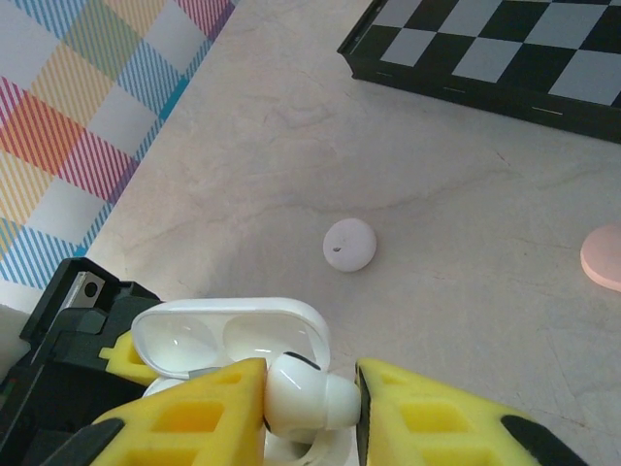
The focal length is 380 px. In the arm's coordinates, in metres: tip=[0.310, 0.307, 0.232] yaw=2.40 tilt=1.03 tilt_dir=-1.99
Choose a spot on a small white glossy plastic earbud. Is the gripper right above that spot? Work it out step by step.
Small white glossy plastic earbud: at (303, 390)
Where the gripper would land: (312, 378)
Gap right in the image ~ 0.004 m
Gap up in the image ~ -0.004 m
Image right, in the arm's axes = (cos(yaw), sin(yaw)) = (cos(2.40), sin(2.40)) = (-0.737, 0.675)
Image up, in the arm's axes = (-sin(yaw), cos(yaw)) = (-0.675, -0.737)
Move = gap right * image right + gap up * image up = 0.004 * (-0.737, 0.675) + (-0.004) * (-0.675, -0.737) = (0.000, 0.006) m
Target = tip + move = (0.310, 0.307) + (0.000, 0.006) = (0.310, 0.313) m
Length of the move = sqrt(0.000**2 + 0.006**2) = 0.006 m
Lined up (within 0.02 m)? 0.006 < 0.02, so yes
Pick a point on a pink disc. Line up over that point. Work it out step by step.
Pink disc: at (604, 257)
Where the gripper would land: (312, 378)
Gap right in the image ~ 0.105 m
Gap up in the image ~ 0.084 m
Image right, in the arm's axes = (cos(yaw), sin(yaw)) = (cos(2.40), sin(2.40)) = (-0.737, 0.675)
Image up, in the arm's axes = (-sin(yaw), cos(yaw)) = (-0.675, -0.737)
Move = gap right * image right + gap up * image up = 0.105 * (-0.737, 0.675) + 0.084 * (-0.675, -0.737) = (-0.134, 0.009) m
Target = tip + move = (0.310, 0.307) + (-0.134, 0.009) = (0.176, 0.316) m
Length of the move = sqrt((-0.134)**2 + 0.009**2) = 0.134 m
Lined up already (within 0.02 m)? 0.134 >= 0.02, so no
